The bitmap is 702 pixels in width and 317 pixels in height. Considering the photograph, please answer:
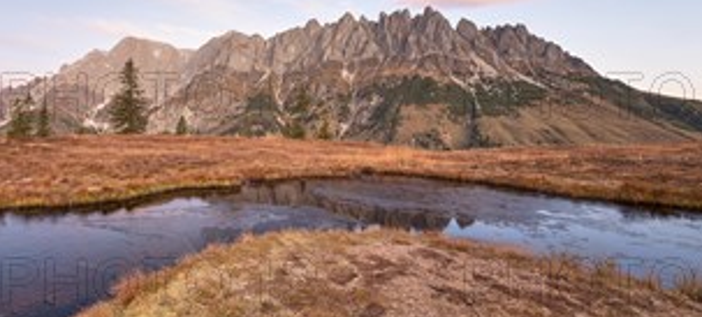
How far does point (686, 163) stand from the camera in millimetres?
68782

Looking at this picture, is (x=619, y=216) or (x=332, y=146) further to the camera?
(x=332, y=146)

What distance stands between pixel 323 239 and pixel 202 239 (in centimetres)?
623

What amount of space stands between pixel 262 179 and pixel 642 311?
3477cm

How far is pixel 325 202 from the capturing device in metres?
37.5

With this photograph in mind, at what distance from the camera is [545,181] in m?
52.4

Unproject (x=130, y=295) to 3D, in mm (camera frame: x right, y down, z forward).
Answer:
(-6269, 3896, 13401)

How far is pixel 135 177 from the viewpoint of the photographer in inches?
1544

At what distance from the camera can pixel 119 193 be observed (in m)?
33.4

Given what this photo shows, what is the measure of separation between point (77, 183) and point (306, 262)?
80.1 feet

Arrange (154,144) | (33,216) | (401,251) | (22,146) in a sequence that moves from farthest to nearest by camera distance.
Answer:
(154,144) → (22,146) → (33,216) → (401,251)

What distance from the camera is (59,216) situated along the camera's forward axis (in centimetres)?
2640

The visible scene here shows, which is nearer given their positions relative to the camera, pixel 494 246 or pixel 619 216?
pixel 494 246

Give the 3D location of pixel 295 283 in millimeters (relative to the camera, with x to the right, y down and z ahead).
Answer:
(-1789, 3819, 15438)

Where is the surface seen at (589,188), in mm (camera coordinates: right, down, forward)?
(18743, 2779, 48720)

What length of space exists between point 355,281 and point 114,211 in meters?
19.3

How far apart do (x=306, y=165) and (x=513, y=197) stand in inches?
791

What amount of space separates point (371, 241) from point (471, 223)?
1290 centimetres

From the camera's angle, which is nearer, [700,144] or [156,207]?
[156,207]

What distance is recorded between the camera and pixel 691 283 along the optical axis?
64.3 ft

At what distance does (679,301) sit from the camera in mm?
17860

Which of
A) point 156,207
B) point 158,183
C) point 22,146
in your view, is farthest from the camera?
point 22,146

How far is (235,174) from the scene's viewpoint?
45.4m
